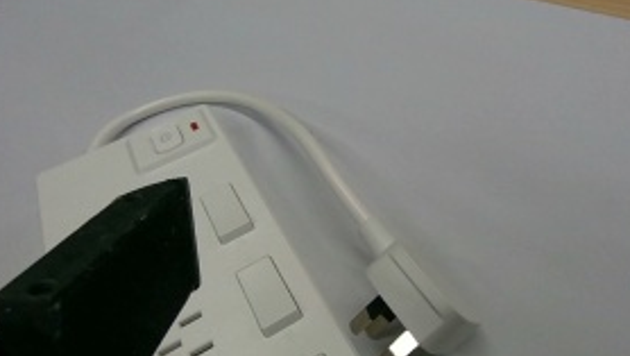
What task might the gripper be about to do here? Handling or switching a power strip
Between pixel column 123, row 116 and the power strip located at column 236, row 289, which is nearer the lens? power strip located at column 236, row 289
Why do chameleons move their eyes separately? It lets them look in two directions at once to spot prey and danger.
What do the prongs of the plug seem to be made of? Shiny metal
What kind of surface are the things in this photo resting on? A plain, pale grey surface
